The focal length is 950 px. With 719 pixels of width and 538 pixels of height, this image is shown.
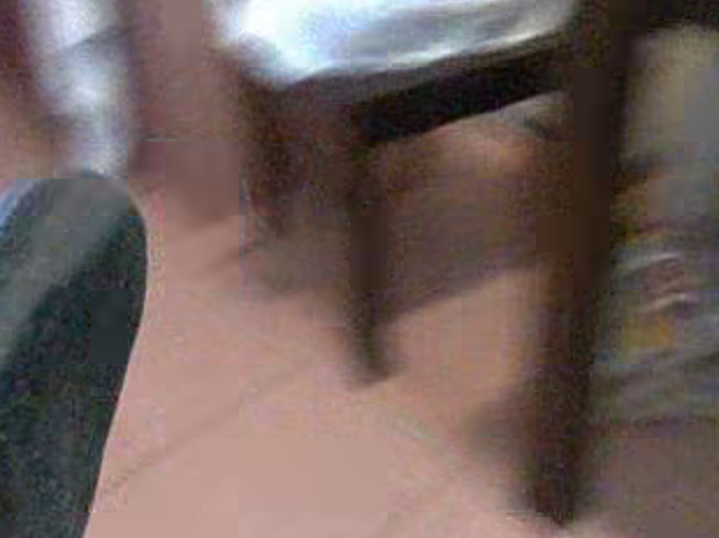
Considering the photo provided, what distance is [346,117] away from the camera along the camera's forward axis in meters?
1.010

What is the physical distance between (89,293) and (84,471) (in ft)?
0.054

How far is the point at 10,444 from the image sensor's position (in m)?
0.069

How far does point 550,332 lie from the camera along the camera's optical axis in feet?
2.968

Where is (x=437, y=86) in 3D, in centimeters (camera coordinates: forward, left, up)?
(104.6, -8.7, 20.6)

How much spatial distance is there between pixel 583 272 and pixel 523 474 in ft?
0.917

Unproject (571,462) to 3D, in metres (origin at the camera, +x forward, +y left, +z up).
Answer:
(0.980, -0.217, -0.197)

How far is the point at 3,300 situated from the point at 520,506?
1.043 meters

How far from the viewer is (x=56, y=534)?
3.17 inches

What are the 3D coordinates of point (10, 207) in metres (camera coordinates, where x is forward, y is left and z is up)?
(0.089, 0.032, 0.006)

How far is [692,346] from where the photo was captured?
1061 mm

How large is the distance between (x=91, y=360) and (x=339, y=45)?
97.9 cm

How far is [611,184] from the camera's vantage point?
817 mm

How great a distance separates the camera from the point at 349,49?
1035mm

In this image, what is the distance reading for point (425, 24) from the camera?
1044 millimetres

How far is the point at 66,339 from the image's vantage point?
7.8cm
